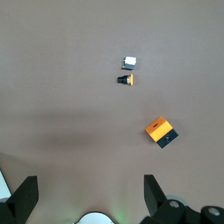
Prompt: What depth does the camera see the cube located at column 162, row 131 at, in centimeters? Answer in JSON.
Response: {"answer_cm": 59.0}

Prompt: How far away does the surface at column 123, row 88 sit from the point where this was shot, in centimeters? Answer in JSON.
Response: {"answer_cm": 64.0}

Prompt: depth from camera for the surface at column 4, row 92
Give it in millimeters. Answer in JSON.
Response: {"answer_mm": 631}

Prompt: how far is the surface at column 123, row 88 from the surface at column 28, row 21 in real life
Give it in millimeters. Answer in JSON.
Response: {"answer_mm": 397}

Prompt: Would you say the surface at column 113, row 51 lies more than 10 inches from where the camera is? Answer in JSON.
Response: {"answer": true}

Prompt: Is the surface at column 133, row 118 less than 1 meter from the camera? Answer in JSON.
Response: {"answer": true}

